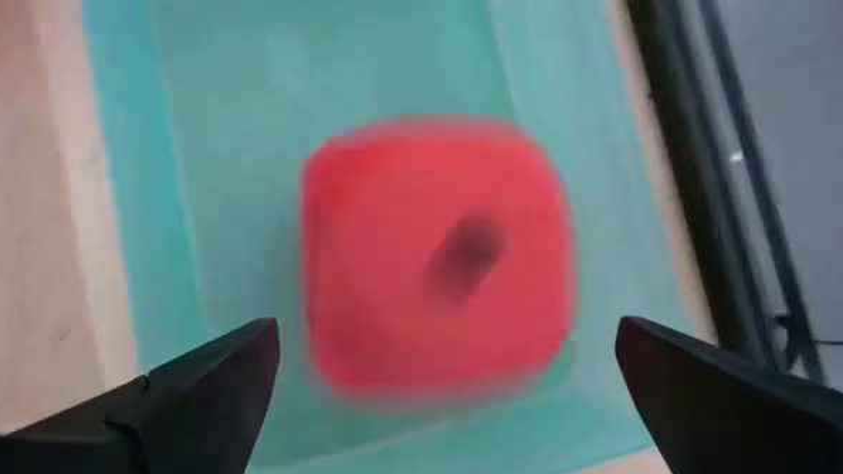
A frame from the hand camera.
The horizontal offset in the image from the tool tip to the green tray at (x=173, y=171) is 0.113 m left.
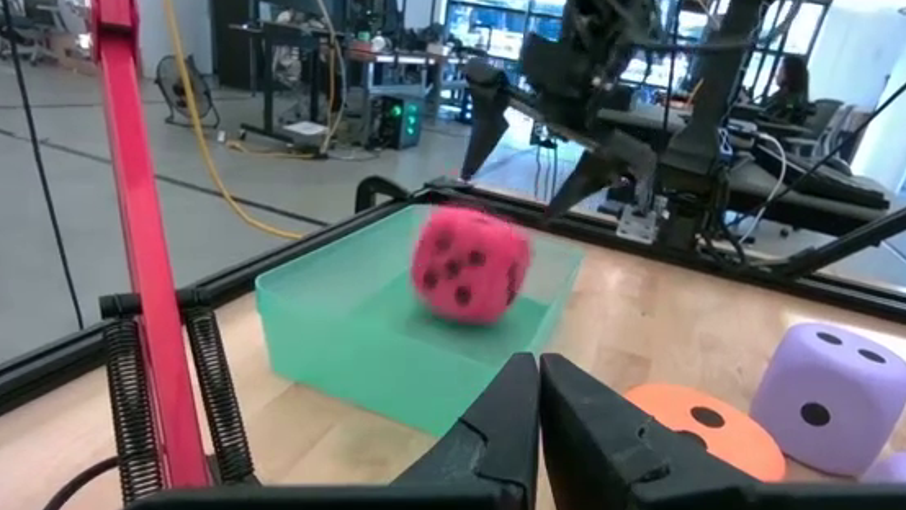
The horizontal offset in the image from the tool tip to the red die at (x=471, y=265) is 0.026 m left.
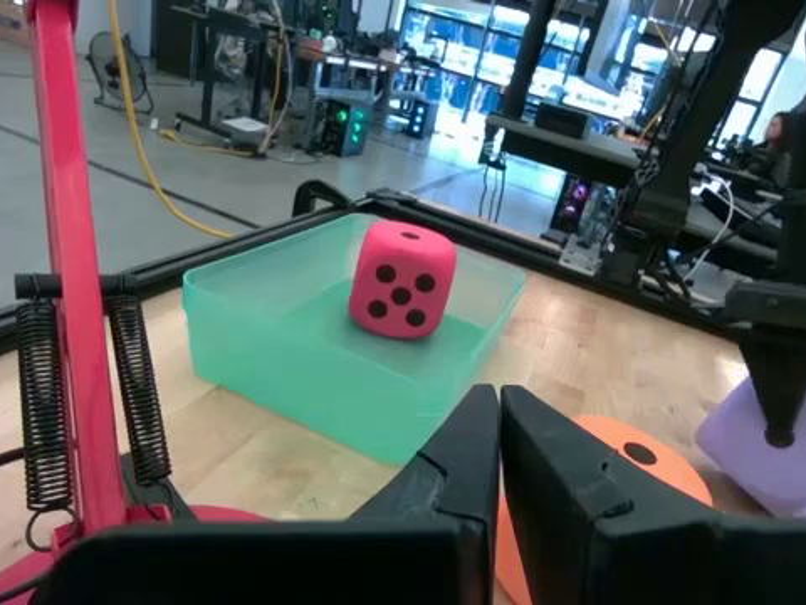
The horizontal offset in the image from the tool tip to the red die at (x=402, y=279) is 0.049 m left.
